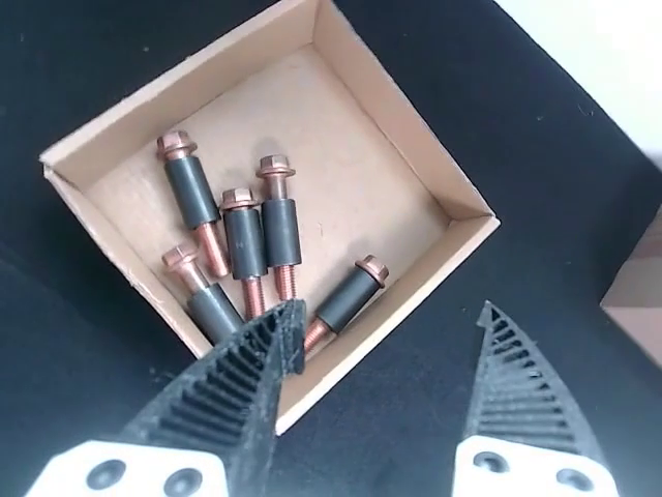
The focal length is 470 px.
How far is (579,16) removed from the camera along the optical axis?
270 millimetres

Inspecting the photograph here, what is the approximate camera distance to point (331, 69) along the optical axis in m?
0.257

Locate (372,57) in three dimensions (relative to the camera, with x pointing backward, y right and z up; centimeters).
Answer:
(-22.9, 2.3, 9.0)

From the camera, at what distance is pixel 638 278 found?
0.287 m

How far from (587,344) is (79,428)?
0.288 meters

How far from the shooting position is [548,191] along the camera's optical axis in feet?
0.962

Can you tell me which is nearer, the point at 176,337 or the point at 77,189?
the point at 77,189

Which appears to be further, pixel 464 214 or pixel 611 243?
pixel 611 243

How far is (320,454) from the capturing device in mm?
250

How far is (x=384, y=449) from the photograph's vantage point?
257 millimetres

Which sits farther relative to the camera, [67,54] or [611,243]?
[611,243]

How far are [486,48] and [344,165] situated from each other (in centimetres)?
11.9

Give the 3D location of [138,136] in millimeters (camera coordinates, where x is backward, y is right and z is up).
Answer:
(-219, -88, 49)

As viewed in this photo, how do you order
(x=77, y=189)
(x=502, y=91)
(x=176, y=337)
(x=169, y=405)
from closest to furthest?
(x=169, y=405), (x=77, y=189), (x=176, y=337), (x=502, y=91)

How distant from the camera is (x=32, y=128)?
9.09 inches

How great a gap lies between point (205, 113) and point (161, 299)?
99mm

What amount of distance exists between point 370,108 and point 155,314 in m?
0.158

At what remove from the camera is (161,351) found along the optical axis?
9.47 inches

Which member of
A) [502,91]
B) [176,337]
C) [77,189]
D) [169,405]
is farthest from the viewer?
[502,91]

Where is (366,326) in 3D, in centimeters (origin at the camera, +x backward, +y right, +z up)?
(-23.3, 2.0, -4.2)

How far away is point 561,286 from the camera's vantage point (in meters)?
0.290

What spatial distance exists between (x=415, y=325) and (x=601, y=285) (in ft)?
0.416

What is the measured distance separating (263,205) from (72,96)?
0.362 feet
